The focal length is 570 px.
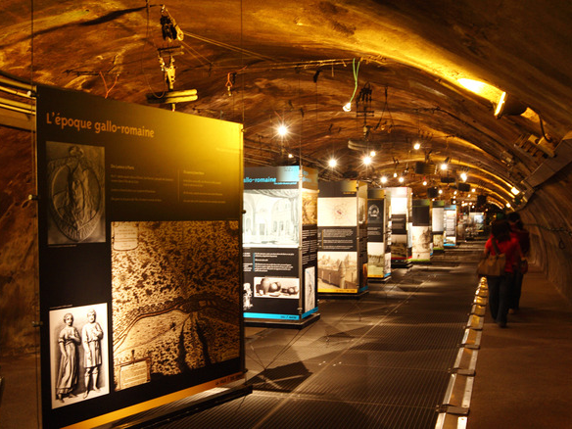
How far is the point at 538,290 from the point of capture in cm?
1431

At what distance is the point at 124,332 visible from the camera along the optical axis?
12.1 feet

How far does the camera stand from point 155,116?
3.91 meters

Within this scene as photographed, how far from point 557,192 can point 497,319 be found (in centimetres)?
255

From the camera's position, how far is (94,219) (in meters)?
3.53

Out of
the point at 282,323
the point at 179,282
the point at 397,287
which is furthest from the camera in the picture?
the point at 397,287

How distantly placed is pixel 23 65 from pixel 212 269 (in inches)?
162

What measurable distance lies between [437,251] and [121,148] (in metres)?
30.4

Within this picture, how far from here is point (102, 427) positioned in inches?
200

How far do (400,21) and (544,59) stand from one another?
62.0 inches

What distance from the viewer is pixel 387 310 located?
11.5 meters

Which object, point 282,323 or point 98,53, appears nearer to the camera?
point 98,53

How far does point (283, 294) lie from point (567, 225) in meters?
5.00

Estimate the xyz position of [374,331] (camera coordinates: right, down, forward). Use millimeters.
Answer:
(1433, 1897, 9349)

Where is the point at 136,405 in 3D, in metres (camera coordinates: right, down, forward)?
(-0.99, 1.27, 3.77)

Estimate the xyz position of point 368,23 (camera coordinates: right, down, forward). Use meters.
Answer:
(0.79, -1.84, 5.54)

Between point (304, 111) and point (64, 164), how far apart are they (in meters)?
10.5

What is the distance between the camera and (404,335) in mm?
9042

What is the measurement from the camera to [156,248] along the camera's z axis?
12.8ft

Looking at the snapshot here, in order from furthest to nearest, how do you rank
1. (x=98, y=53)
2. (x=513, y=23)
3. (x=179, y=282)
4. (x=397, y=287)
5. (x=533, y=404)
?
(x=397, y=287) > (x=98, y=53) > (x=533, y=404) > (x=179, y=282) > (x=513, y=23)

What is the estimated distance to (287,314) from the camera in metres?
9.37

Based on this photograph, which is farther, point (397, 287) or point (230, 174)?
point (397, 287)

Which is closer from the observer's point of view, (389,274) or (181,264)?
(181,264)
